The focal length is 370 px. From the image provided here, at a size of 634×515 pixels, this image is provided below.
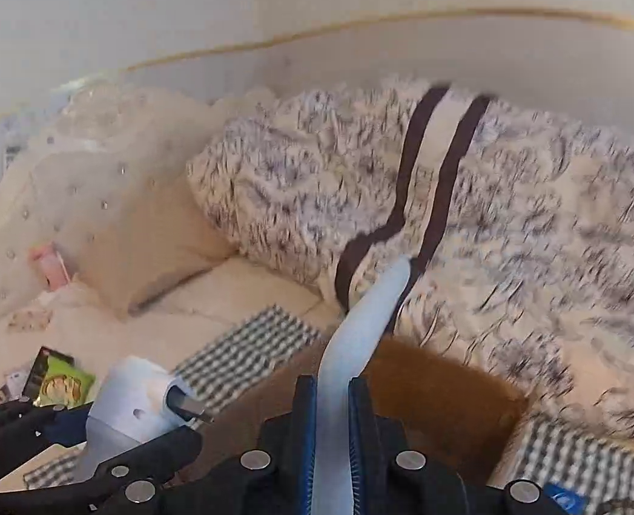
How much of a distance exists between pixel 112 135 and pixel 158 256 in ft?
1.913

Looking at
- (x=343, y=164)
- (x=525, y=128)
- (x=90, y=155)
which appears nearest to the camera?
(x=525, y=128)

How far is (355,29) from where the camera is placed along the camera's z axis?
1.229m

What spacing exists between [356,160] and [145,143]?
0.797 m

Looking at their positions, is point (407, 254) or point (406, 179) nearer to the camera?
point (407, 254)

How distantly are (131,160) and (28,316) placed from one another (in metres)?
0.615

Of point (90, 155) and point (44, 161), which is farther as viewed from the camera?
point (90, 155)

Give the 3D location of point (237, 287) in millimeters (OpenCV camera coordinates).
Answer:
(-174, 63, 799)

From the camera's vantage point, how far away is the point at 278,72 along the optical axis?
157.1 centimetres

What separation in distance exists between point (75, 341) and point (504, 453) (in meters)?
0.823

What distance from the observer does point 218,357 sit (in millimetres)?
582

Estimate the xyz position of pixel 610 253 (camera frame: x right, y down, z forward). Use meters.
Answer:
(0.467, -0.018, 0.464)

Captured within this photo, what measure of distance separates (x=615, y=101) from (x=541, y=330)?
84.1cm

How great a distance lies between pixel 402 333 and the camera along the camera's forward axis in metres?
0.501

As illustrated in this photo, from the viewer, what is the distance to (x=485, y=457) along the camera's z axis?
330 mm

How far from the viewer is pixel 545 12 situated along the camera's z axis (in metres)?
0.769

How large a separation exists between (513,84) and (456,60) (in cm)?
20.3

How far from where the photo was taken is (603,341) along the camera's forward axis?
36.2cm

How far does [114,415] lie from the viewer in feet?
0.461

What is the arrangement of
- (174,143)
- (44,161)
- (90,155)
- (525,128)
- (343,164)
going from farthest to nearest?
(174,143)
(90,155)
(44,161)
(343,164)
(525,128)

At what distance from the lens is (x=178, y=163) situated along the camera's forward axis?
1.255 metres

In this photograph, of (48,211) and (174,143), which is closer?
(48,211)

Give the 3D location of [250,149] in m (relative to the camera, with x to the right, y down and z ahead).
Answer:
(-0.156, -0.256, 0.846)
